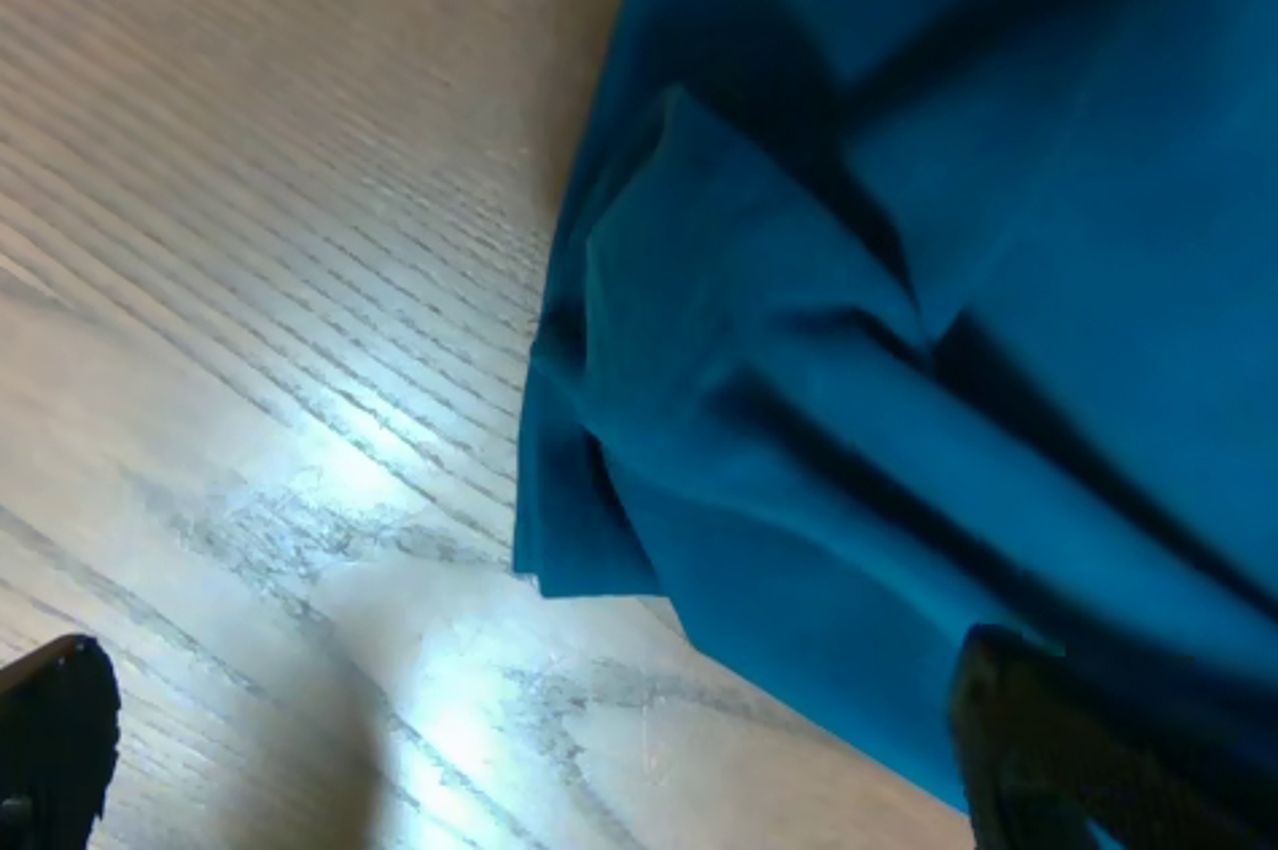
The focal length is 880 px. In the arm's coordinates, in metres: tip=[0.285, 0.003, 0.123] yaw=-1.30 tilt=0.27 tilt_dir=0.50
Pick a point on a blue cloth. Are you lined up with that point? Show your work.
Blue cloth: at (945, 391)
Where the gripper would land: (541, 403)
Offset right in the image ≈ 0.095 m
Offset up in the image ≈ 0.007 m
Image right, in the arm's axes = (cos(yaw), sin(yaw)) = (cos(-1.30), sin(-1.30)) = (0.267, -0.964)
Image up, in the arm's axes = (-sin(yaw), cos(yaw)) = (0.964, 0.267)
Move = offset right × image right + offset up × image up = 0.095 × (0.267, -0.964) + 0.007 × (0.964, 0.267) = (0.032, -0.090) m
Target = tip + move = (0.285, 0.003) + (0.032, -0.090) = (0.317, -0.087) m
Distance to move = √(0.032² + (-0.090)²) = 0.096 m
Lined up (within 0.02 m)? 0.096 ≥ 0.02, so no
